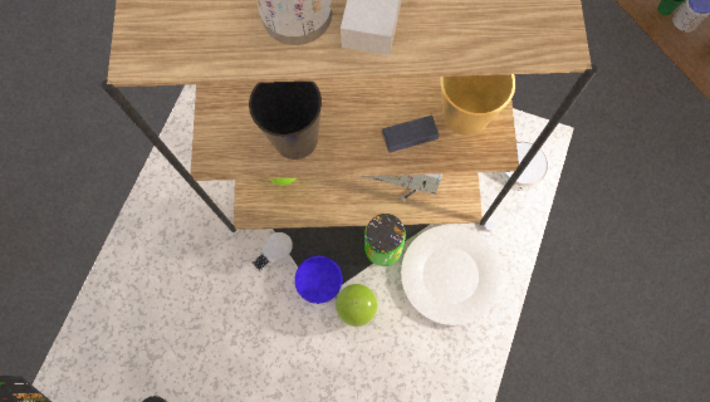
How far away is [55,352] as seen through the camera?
1.031m

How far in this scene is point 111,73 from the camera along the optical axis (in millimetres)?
557

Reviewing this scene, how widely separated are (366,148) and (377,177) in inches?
10.40

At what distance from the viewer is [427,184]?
1047mm

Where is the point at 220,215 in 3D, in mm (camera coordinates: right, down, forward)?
(-216, 23, 976)

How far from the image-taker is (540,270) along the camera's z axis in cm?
185.3

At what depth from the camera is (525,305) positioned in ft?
5.983

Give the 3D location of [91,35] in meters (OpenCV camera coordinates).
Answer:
(-0.928, -0.581, 2.120)

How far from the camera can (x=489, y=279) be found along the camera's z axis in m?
1.041

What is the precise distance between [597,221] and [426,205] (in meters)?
1.022

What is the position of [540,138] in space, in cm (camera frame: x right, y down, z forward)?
(21.4, -7.2, 69.8)

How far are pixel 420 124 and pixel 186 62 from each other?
0.353 meters

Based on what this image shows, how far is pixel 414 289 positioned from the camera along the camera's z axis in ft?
3.404

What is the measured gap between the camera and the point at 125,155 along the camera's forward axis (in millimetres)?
1988

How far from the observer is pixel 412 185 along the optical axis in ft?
3.525

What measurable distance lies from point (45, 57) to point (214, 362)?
1.569 m
